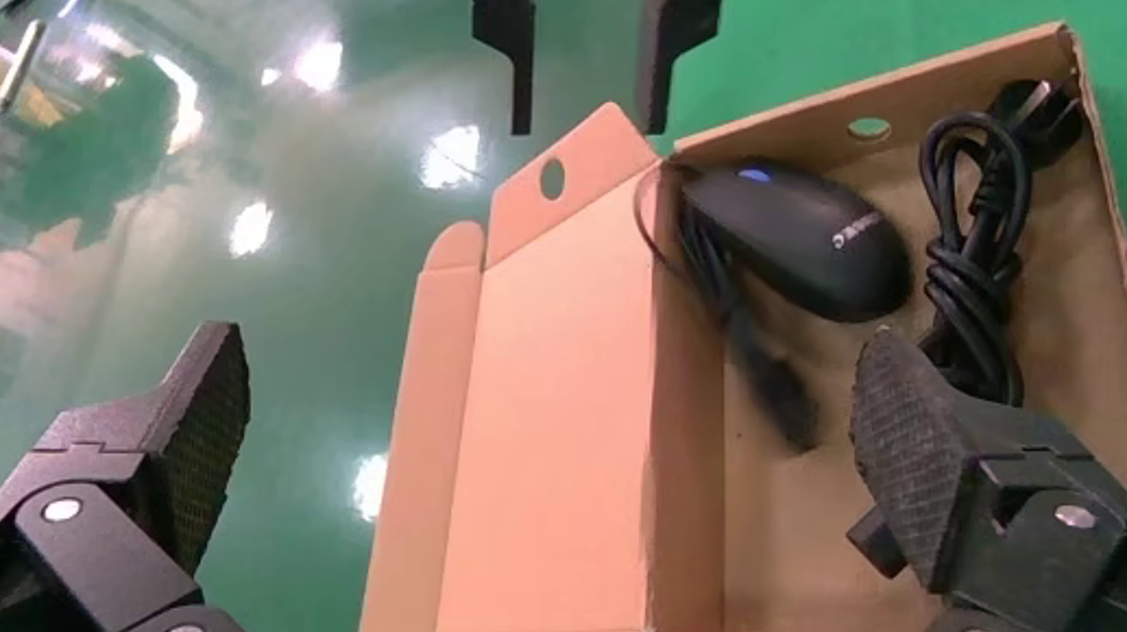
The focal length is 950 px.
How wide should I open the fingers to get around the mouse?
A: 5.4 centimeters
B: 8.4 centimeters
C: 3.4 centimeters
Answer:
A
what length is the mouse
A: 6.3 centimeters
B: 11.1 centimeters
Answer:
B
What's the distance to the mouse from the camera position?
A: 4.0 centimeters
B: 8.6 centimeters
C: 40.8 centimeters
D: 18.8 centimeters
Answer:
C
